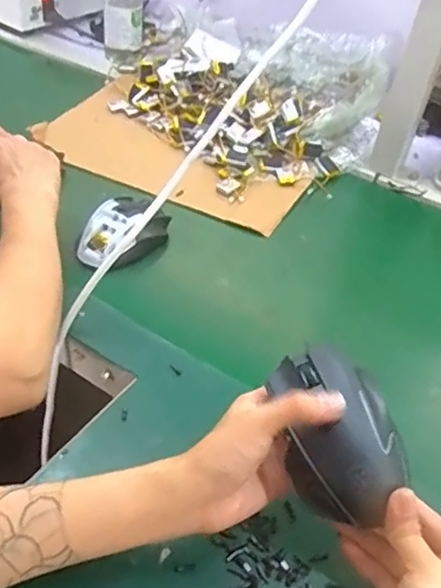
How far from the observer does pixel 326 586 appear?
0.407 m

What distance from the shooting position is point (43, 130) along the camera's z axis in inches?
32.13

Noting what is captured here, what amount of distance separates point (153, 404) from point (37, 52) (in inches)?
30.28

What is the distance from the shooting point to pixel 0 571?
355mm

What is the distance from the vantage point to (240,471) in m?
0.374

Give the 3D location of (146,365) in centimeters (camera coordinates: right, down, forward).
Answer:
(-6.7, 6.4, 54.0)

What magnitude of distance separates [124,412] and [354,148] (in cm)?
52.1

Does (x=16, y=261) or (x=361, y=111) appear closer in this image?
(x=16, y=261)

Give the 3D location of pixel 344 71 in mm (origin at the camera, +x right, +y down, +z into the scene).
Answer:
(179, -327, 932)

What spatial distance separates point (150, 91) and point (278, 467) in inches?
24.99

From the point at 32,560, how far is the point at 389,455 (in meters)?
0.227

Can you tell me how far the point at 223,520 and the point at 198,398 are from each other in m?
0.146

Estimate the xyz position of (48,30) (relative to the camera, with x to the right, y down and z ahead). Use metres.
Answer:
(-0.301, -0.458, 1.057)

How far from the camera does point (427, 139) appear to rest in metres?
0.896

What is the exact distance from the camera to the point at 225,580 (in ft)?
1.322

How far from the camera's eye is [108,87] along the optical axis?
927 millimetres

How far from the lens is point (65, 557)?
364mm

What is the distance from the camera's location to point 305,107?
2.748 ft

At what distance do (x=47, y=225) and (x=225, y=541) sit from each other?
31.8 centimetres
